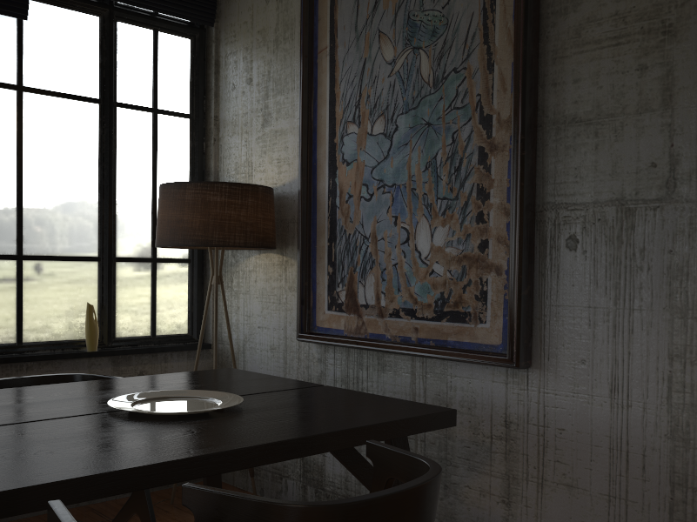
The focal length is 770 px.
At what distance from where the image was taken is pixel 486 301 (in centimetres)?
377

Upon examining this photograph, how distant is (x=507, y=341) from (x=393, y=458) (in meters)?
1.31

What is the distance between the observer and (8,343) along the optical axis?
4740mm

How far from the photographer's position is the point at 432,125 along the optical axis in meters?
4.05

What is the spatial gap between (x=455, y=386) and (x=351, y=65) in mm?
1940

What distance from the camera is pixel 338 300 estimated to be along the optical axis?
4.56 m

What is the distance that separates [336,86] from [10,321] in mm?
2450

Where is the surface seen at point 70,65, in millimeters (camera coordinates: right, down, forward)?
(-1776, -1248, 5015)

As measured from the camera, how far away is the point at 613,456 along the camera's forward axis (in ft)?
10.9

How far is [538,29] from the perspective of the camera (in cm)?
363

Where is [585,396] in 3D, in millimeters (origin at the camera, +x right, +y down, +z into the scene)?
(1063, 608, 3429)

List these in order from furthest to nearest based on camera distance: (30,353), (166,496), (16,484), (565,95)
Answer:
(166,496)
(30,353)
(565,95)
(16,484)

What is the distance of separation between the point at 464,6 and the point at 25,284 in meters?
3.08

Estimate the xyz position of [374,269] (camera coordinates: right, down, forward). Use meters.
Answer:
(0.15, 0.05, 4.35)

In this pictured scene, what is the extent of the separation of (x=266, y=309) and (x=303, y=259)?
2.05 feet

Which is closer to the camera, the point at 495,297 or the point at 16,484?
the point at 16,484

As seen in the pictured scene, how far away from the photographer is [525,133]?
3.57 m

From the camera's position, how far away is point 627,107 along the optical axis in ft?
10.9

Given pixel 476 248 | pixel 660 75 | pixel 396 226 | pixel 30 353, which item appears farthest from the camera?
pixel 30 353

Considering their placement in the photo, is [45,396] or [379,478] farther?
[45,396]

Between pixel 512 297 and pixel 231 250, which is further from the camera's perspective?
pixel 231 250

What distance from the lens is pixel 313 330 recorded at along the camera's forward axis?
186 inches

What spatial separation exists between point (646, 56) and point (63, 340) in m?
3.79
